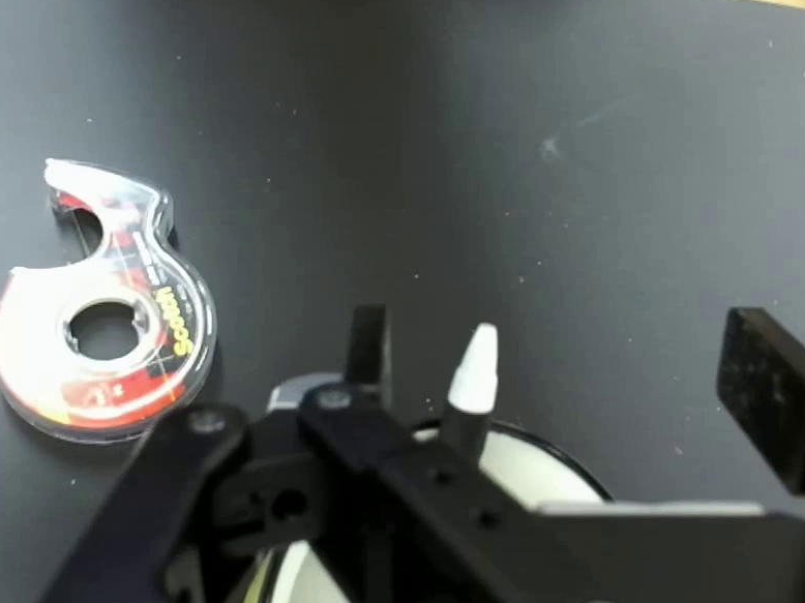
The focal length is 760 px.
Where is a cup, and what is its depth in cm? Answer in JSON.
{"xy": [533, 472], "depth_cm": 18.2}
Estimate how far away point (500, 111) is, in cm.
34.9
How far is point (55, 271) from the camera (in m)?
0.24
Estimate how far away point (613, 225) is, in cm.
34.0
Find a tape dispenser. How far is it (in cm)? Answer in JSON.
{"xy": [34, 338], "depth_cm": 22.6}
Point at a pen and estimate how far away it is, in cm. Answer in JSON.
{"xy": [476, 378], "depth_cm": 16.7}
